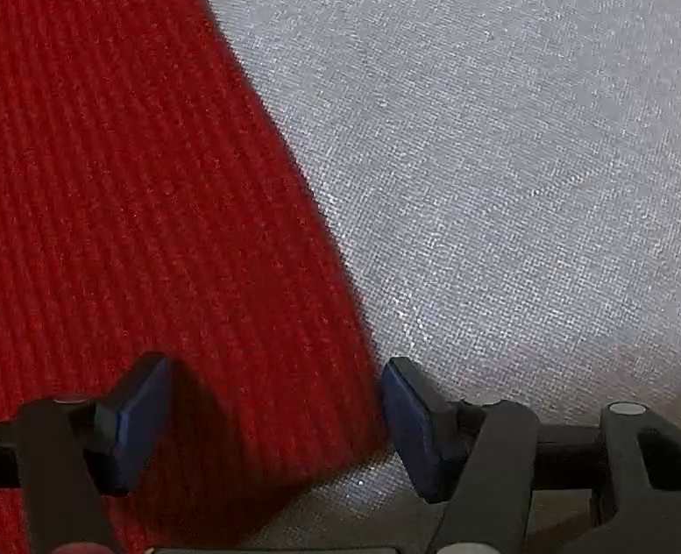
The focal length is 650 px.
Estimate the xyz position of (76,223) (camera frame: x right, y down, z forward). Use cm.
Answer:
(-7.3, -1.4, 17.2)

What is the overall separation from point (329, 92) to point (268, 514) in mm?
119

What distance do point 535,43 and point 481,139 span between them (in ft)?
0.128

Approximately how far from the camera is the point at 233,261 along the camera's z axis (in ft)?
0.545

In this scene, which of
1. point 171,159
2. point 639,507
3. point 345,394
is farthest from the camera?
point 171,159

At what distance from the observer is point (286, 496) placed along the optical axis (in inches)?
5.67

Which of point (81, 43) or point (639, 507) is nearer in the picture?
point (639, 507)

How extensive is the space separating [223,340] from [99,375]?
0.102 feet

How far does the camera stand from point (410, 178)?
0.181m

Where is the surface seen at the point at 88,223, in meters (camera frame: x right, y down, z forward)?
(-0.069, -0.014, 0.172)

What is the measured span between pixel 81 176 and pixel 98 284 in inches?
1.36

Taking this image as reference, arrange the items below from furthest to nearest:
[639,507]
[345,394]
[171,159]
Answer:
[171,159], [345,394], [639,507]

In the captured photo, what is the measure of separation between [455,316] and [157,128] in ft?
0.324

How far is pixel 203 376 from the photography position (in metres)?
0.146

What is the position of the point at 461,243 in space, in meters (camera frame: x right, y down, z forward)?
(0.033, -0.009, 0.177)

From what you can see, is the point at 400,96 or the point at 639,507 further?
the point at 400,96

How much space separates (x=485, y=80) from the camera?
0.613ft

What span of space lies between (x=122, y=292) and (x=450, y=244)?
0.288 feet

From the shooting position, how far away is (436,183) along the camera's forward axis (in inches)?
7.12

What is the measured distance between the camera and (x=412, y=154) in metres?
0.183

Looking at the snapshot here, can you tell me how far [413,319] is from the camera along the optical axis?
17.2cm

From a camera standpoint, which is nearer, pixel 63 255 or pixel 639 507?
pixel 639 507

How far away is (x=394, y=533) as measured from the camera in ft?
0.512
